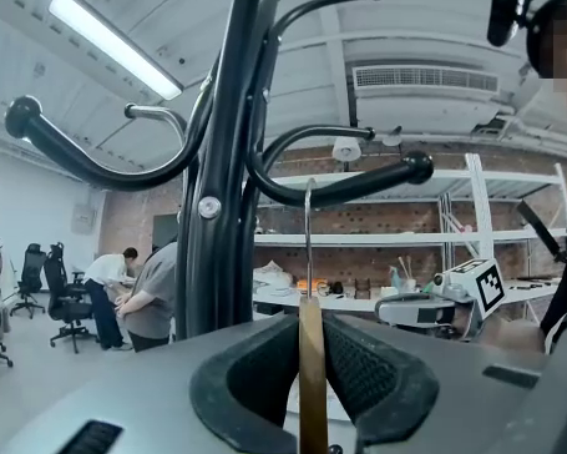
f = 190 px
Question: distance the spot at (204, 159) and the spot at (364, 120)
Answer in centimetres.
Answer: 191.7 cm

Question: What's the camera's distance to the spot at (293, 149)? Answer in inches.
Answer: 86.6 in

